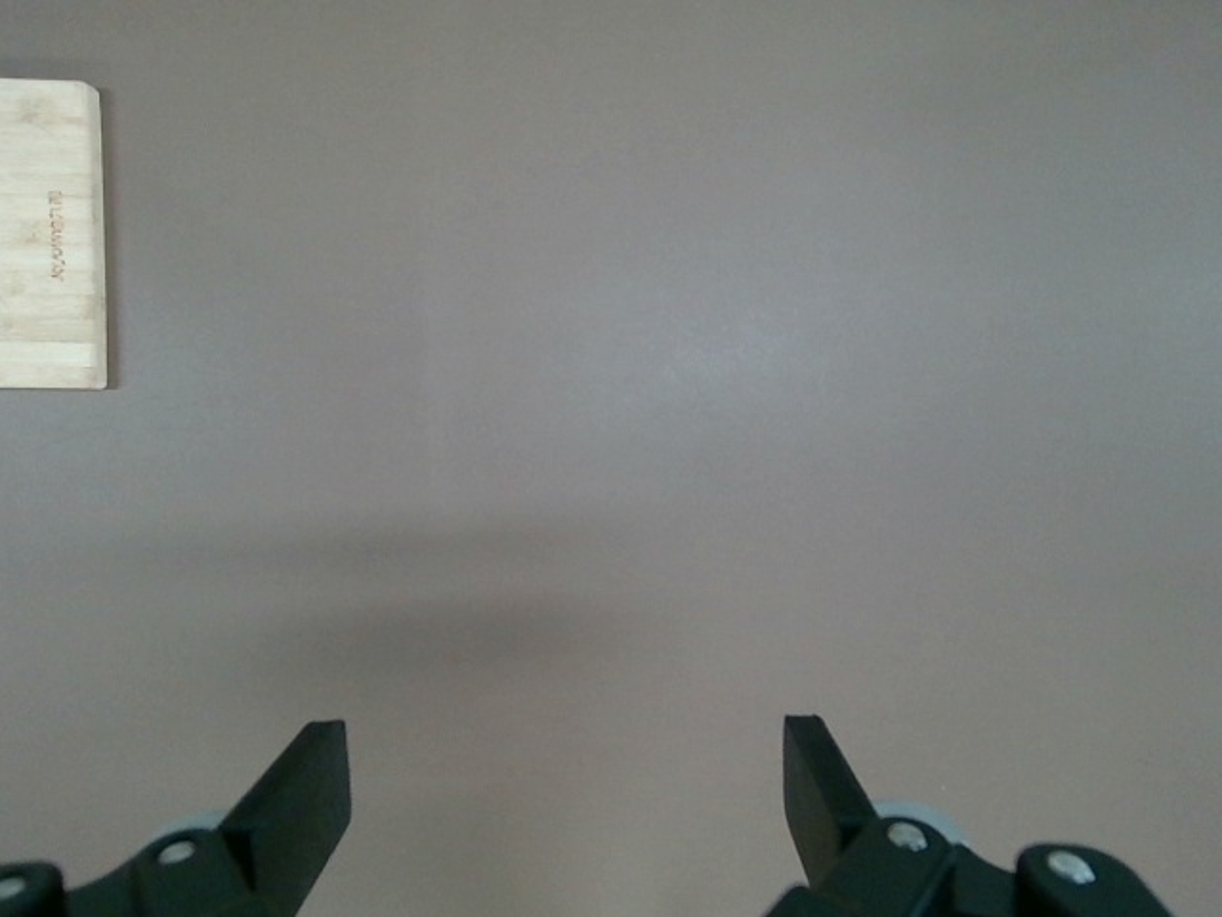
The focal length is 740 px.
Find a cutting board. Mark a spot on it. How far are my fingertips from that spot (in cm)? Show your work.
Where the fingertips would meet: pixel (567, 730), depth: about 16.4 cm
Cutting board: pixel (52, 247), depth: about 57.6 cm
Forward = object depth - fingertip depth = 57.6 - 16.4 = 41.2 cm
Right of the fingertips: about -43.3 cm
Down from the fingertips: about -22.8 cm
Straight-line distance = sqrt(forward^2 + right^2 + down^2) = sqrt(41.2^2 + (-43.3)^2 + (-22.8)^2) = 64.0 cm
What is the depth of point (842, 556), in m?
0.611
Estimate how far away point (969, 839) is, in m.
0.623
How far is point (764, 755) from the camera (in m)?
0.618
